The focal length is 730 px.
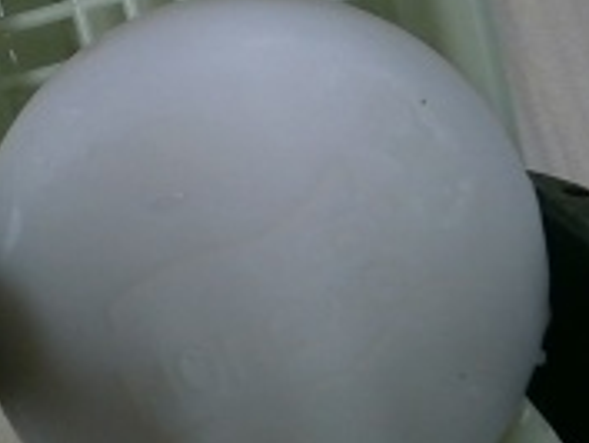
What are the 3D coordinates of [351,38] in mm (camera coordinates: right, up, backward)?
(6, 19, -74)

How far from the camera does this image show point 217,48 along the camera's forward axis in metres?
0.071

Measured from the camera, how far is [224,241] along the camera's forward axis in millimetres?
70

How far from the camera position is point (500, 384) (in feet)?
0.268

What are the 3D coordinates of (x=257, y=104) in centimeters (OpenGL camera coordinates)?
(-0.4, 1.1, -7.1)

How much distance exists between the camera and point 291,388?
7.3 cm

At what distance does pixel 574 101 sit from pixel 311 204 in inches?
3.73

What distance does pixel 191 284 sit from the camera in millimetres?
71

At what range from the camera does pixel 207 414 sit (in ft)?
0.241

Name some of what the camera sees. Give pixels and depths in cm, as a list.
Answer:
- ball (254, 268): 7.1 cm

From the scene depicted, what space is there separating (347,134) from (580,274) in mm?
32

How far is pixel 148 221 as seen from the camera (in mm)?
70

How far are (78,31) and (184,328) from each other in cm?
7.2

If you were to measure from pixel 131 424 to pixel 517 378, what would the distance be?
1.62 inches

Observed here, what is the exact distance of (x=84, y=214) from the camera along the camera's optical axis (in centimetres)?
7.0
